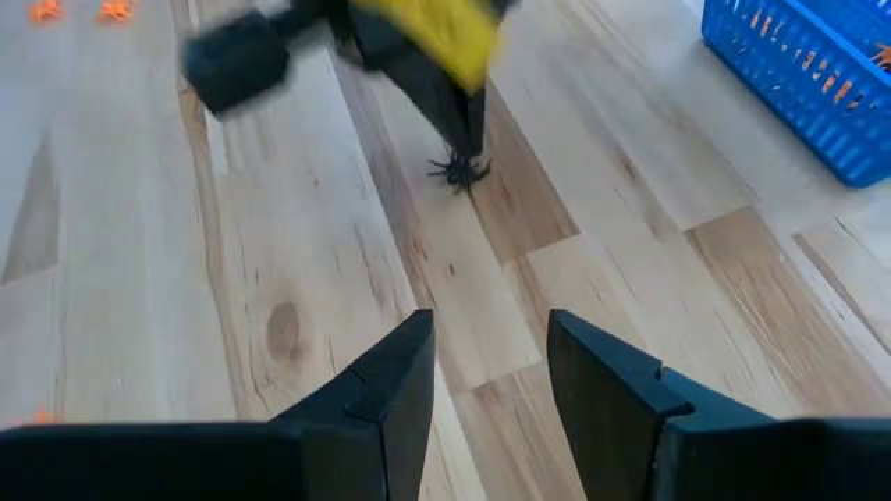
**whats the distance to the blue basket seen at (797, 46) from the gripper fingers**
8.4 in

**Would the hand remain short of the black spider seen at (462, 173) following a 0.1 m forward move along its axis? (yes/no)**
yes

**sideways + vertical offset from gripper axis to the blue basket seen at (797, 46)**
right by 5.9 in, up by 2.8 in

